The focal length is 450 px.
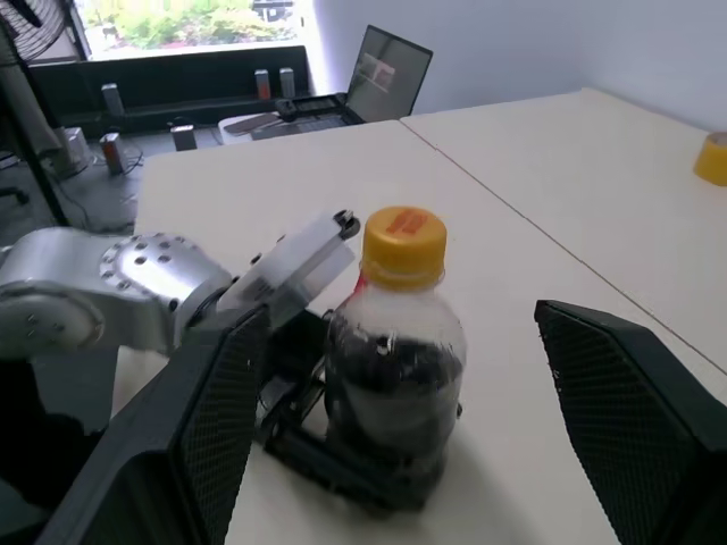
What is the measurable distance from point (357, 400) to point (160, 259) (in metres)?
0.139

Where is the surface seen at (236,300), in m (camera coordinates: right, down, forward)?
(-0.057, 0.014, 0.210)

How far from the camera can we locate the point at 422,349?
6.81 inches

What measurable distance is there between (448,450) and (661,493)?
0.205 m

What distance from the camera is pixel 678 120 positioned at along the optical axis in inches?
25.63

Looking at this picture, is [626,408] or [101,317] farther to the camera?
[101,317]

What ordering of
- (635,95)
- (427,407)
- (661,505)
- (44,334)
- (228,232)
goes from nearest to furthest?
(661,505) < (427,407) < (44,334) < (228,232) < (635,95)

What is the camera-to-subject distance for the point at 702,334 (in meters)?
0.322

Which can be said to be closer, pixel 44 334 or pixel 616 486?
pixel 616 486

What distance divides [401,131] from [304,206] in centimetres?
24.6

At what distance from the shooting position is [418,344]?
173 millimetres

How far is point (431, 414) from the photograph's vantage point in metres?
0.188

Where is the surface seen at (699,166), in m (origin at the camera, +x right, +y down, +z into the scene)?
(0.391, -0.118, 0.512)

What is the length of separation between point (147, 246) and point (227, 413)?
0.207 m

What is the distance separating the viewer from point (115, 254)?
0.250 m

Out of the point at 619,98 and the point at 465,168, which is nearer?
the point at 465,168

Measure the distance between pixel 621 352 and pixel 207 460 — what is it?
0.068 m

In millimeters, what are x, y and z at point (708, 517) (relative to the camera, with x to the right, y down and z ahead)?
(47, 34, 61)

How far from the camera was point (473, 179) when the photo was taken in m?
0.523

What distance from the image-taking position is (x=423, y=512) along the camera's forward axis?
0.230m

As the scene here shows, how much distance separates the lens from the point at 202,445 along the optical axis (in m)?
0.065

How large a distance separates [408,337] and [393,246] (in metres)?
0.039

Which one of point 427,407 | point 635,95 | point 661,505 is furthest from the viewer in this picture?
point 635,95
